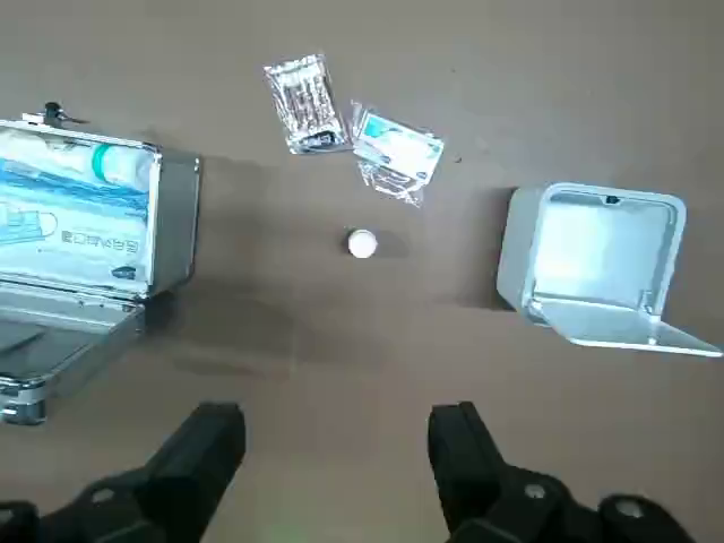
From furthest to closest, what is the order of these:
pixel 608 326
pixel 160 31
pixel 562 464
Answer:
pixel 562 464
pixel 160 31
pixel 608 326

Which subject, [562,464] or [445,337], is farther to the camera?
[562,464]

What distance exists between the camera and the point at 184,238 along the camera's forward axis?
1.720 ft

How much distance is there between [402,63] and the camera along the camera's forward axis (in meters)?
0.515

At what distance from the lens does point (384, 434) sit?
0.612 meters

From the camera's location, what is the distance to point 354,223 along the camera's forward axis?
1.813 ft

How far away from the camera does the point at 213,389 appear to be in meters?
0.599

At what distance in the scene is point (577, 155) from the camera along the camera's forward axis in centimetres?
53.4

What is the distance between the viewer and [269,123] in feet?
1.738

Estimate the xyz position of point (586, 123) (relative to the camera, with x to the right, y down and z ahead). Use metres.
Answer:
(0.268, -0.185, 0.527)

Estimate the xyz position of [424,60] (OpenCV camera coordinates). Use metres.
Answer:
(0.070, -0.255, 0.514)

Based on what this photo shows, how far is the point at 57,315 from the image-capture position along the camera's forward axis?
17.51 inches

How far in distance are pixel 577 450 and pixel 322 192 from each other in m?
0.504

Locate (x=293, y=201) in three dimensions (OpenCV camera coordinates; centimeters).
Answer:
(-9.0, -9.3, 54.8)

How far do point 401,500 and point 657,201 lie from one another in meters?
0.509

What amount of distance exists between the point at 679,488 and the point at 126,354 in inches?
31.71

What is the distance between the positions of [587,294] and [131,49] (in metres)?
0.636

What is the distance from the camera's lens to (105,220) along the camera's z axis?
0.448 meters

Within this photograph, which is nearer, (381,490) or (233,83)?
(233,83)

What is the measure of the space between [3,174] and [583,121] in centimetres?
64.9

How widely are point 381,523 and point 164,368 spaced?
385 mm

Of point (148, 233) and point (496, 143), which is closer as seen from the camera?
point (148, 233)

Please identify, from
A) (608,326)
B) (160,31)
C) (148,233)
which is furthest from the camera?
(160,31)
